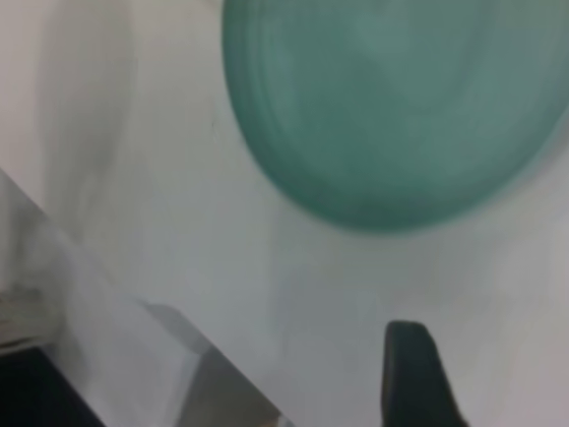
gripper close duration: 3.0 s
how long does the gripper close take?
3.0 s
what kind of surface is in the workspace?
a plain white, flat surface
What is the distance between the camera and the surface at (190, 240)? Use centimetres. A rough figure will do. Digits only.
43
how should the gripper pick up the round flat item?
pinch it by the rim
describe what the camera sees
A blurry view of a green plate on a white surface, with a dark gripper finger at the bottom edge.
